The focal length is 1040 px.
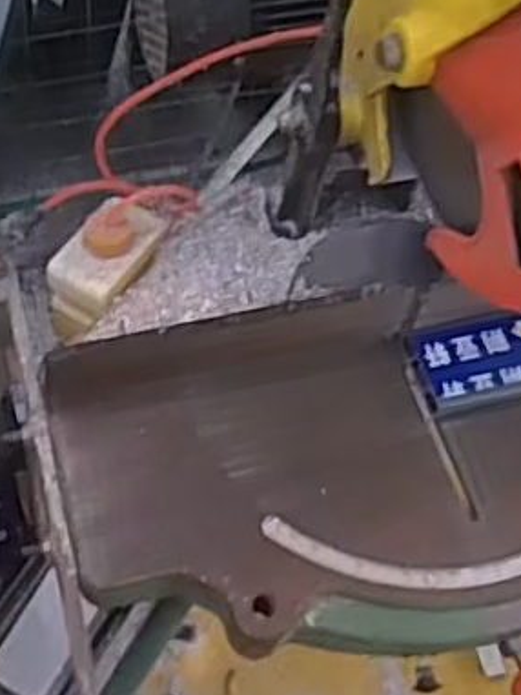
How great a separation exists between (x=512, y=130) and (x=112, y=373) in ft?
1.09

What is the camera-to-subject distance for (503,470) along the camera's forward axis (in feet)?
2.62

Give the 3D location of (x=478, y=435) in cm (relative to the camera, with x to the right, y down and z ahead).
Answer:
(16.2, 6.4, 80.5)

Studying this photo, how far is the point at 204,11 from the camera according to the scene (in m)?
0.76

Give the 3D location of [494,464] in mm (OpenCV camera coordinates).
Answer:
(172, 85, 801)

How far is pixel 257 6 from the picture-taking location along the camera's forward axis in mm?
793

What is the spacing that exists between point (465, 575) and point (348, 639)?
0.09 m

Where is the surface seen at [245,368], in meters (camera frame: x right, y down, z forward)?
(-0.012, 0.014, 0.772)

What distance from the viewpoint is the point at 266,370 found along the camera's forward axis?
778 millimetres

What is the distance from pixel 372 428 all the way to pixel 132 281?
0.22 meters

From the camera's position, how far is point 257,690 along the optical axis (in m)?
1.45

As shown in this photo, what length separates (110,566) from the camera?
2.387ft

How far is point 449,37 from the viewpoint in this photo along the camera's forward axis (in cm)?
55.9

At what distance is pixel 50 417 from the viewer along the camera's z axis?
77.0 cm

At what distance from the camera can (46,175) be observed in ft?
5.72

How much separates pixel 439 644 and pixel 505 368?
0.690 ft
